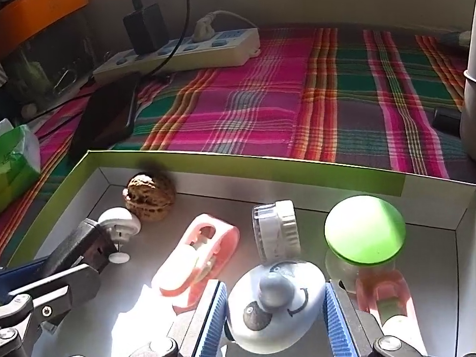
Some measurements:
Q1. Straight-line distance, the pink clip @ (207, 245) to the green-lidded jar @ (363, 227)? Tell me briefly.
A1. roughly 6.9 cm

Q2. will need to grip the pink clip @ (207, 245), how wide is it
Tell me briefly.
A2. Close to 2.4 cm.

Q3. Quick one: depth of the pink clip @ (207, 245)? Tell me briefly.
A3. Estimated at 13.3 cm.

